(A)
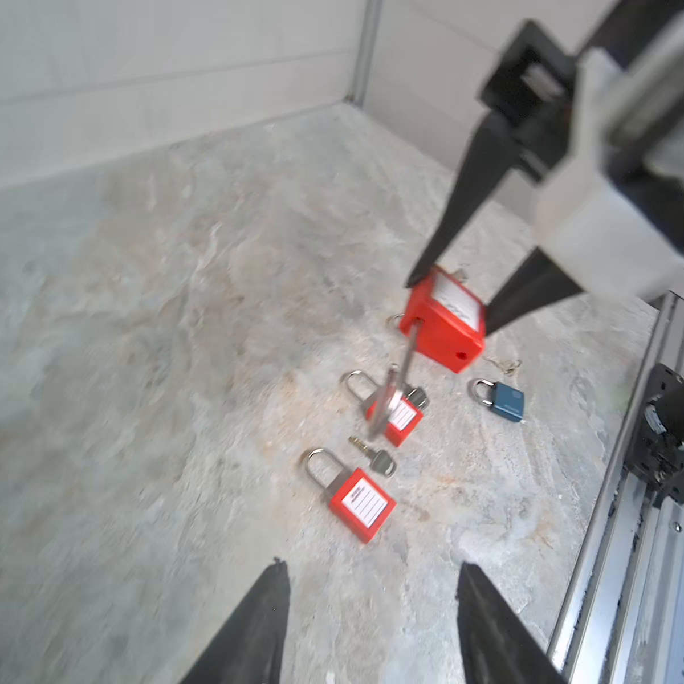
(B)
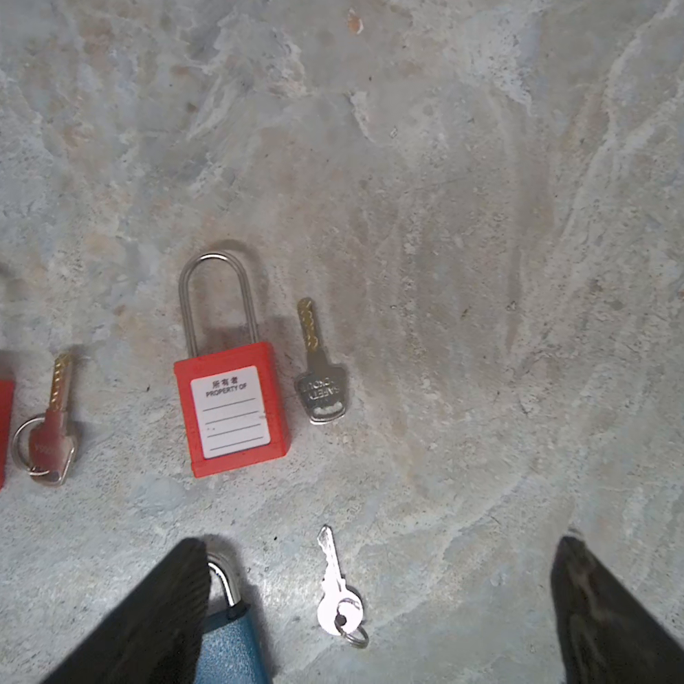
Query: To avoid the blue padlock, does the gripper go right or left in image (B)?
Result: right
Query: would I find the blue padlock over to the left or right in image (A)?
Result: right
